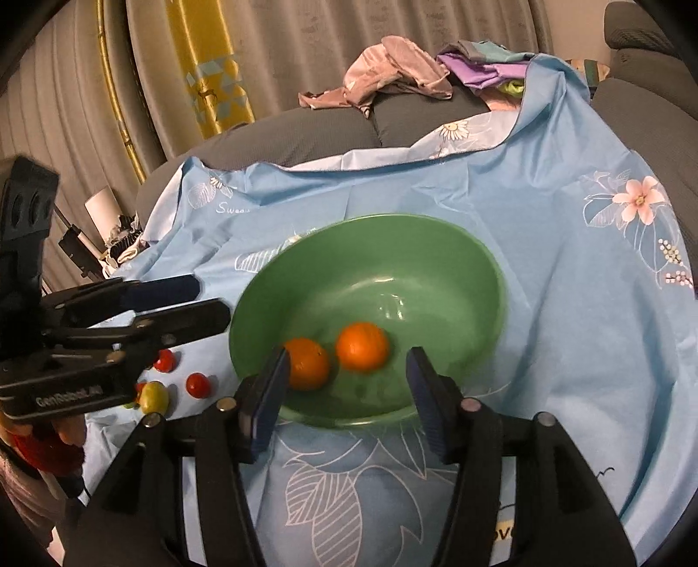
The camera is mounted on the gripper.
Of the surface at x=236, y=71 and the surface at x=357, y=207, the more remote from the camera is the surface at x=236, y=71.
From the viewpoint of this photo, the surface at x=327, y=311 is 0.27 m away.
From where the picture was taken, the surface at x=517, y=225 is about 0.33 m away.
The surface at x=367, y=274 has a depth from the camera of 0.28 m.
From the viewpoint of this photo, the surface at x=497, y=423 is 0.06 m away.
